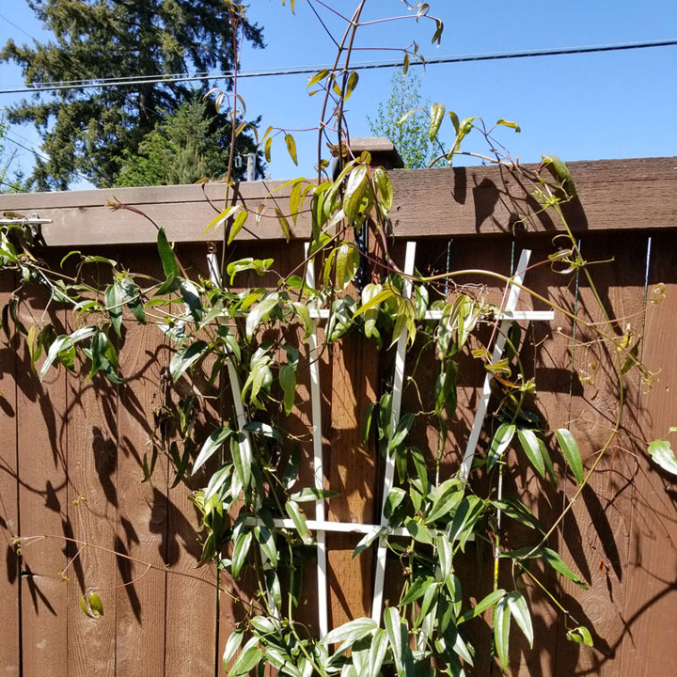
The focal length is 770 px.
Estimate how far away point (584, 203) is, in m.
1.447
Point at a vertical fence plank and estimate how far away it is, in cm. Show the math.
Pixel: (191, 549)
Edges: (187, 673), (198, 244)
Size in the image = sqrt((198 - 187)^2 + (673 - 244)^2) = 429 px
Real size: about 94.2 cm
Depth = focal length * real size / size in the image = 770 * 94.2 / 429 = 169.1 cm
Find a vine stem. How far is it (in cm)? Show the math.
Pixel: (118, 555)
Edges: (17, 536), (239, 598)
Size in the image = sqrt((239 - 17)^2 + (598 - 536)^2) = 230 px
Real size: about 51.0 cm
Depth = focal length * real size / size in the image = 770 * 51.0 / 230 = 170.7 cm
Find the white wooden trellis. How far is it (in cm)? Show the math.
Pixel: (394, 422)
Edges: (318, 628), (524, 250)
Size in the image = sqrt((524 - 318)^2 + (628 - 250)^2) = 430 px
Real size: about 84.7 cm
Depth = focal length * real size / size in the image = 770 * 84.7 / 430 = 151.7 cm
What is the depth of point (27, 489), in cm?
180.0
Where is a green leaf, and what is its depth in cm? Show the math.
Pixel: (547, 558)
Edges: (502, 553), (587, 586)
Size in the image = sqrt((587 - 502)^2 + (586 - 553)^2) = 91 px
Real size: about 17.0 cm
Depth = focal length * real size / size in the image = 770 * 17.0 / 91 = 143.8 cm
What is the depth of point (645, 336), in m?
1.460
